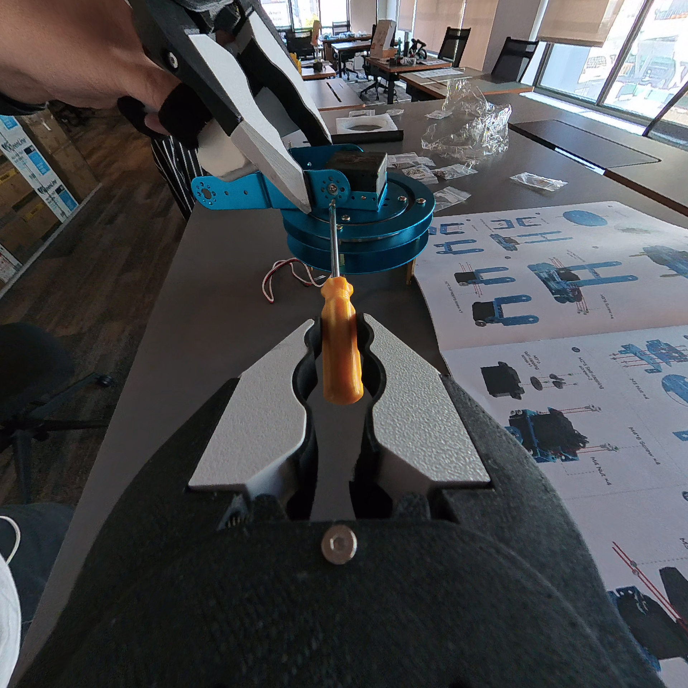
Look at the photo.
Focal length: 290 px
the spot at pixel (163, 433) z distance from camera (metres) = 0.186
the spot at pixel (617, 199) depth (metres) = 0.361
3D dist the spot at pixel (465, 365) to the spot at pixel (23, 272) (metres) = 3.427
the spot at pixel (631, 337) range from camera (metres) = 0.217
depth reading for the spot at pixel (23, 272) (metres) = 2.305
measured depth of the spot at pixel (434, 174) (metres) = 0.439
